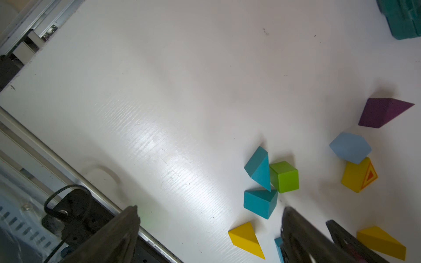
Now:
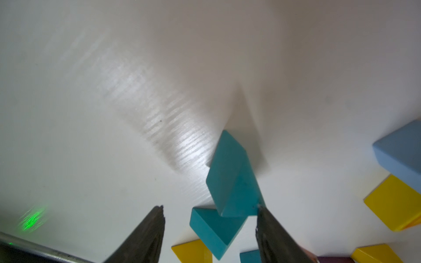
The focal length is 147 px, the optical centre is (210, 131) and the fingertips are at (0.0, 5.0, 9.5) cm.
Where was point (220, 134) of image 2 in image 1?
[255, 149]
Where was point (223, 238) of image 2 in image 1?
[266, 198]
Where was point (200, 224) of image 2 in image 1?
[251, 199]
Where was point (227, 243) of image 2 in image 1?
[270, 200]
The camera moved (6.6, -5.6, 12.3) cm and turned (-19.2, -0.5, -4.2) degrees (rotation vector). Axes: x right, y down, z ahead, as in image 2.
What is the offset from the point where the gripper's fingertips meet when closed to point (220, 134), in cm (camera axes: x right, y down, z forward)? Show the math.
Same point in image 1: (255, 149)
Lens distortion: small
With the camera's turn undone = (255, 149) rotated by (19.2, 0.5, 4.2) degrees = (257, 103)
Shift in x = 257 - 220 = 37 px
Pixels from centre = 257 - 210 = 47 px
Depth = (focal length * move right - pixels from centre * move ahead) / shift = (147 * 6.6 - 47 * 12.3) / 37 = (970.2 - 578.1) / 37 = 392.1 / 37 = 10.6 cm
Right of the camera = (x - centre x) * depth / focal length = (220 - 210) * 10.6 / 147 = 0.7 cm
Down from the camera = (y - centre y) * depth / focal length = (134 - 131) * 10.6 / 147 = 0.2 cm
From the fingertips = (right, down, depth) - fingertips = (0.7, 0.2, 10.6) - (0.0, 5.0, 9.5) = (0.7, -4.8, 1.1) cm
Between the fingers? no
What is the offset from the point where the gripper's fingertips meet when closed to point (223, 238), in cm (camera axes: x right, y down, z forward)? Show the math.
Same point in image 1: (266, 198)
Lens distortion: small
With the camera's turn undone = (266, 198) rotated by (19.2, 0.5, 4.2) degrees = (259, 148)
Shift in y = 148 - 238 = -90 px
Pixels from centre = 148 - 131 = 17 px
Depth = (focal length * move down - pixels from centre * move ahead) / shift = (147 * (-5.6) - 17 * 12.3) / (-90) = (-823.2 - 209.1) / (-90) = -1032.3 / (-90) = 11.5 cm
Right of the camera: about 1.1 cm
Down from the camera: about 7.9 cm
From the fingertips = (right, down, depth) - fingertips = (1.1, 7.9, 11.5) - (0.0, 5.0, 9.5) = (1.1, 2.9, 2.0) cm
Between the fingers? no
